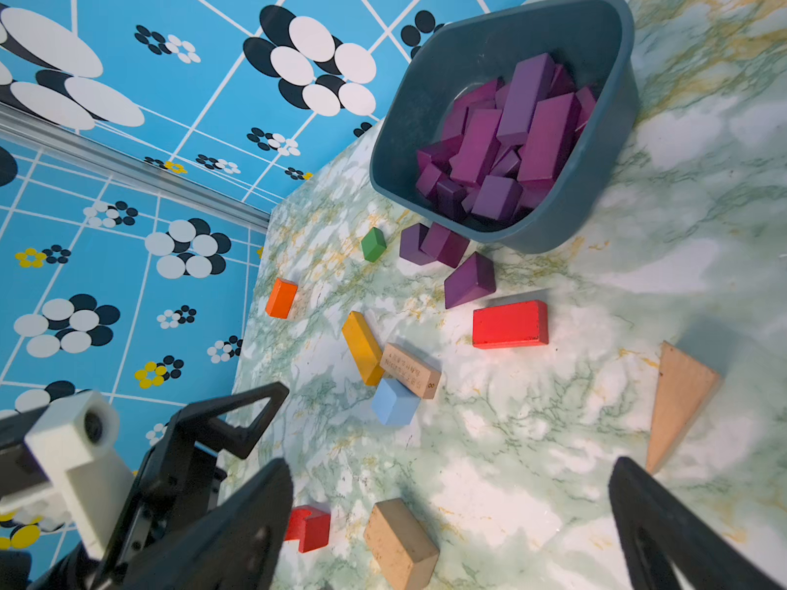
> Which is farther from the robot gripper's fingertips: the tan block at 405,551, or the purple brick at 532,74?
the purple brick
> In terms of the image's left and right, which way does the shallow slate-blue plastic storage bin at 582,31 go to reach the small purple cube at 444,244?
left
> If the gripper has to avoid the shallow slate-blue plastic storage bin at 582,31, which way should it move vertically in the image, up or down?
down
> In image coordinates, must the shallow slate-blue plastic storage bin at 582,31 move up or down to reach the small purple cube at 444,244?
down
